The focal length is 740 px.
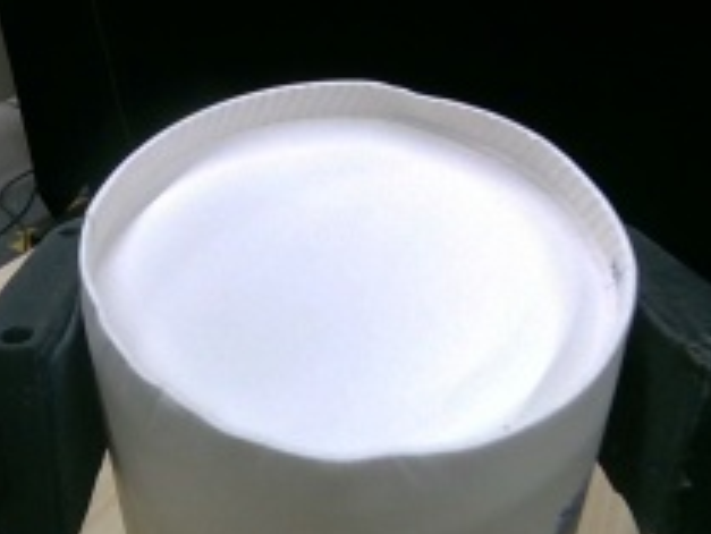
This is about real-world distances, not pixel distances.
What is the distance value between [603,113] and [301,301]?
2.622 feet

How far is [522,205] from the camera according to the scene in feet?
0.294

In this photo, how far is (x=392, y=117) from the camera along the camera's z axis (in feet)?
0.334

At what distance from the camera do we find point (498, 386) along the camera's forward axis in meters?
0.073

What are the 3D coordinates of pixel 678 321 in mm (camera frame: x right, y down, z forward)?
(33, 5, 81)

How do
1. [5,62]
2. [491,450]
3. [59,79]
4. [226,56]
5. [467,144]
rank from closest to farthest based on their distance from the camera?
[491,450] → [467,144] → [226,56] → [59,79] → [5,62]

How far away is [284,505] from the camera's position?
2.60 inches

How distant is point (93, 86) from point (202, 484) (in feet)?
4.765

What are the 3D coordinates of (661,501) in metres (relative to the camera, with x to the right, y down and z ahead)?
(0.032, 0.025, 0.085)

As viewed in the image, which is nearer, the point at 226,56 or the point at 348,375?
the point at 348,375

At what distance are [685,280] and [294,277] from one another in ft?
0.144

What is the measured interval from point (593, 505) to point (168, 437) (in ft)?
1.129

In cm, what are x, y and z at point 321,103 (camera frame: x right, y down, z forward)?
(-0.5, -2.3, 10.1)

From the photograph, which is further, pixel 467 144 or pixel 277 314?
pixel 467 144

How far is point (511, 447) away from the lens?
66 mm

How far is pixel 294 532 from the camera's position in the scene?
0.222ft

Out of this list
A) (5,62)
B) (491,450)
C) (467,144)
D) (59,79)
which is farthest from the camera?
(5,62)

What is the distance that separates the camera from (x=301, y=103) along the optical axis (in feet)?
0.326

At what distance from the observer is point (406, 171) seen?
0.092m

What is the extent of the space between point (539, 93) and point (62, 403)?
82.3cm

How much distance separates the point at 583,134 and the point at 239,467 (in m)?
0.828

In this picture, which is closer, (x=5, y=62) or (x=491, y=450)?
(x=491, y=450)

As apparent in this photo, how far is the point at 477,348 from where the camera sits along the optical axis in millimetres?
75
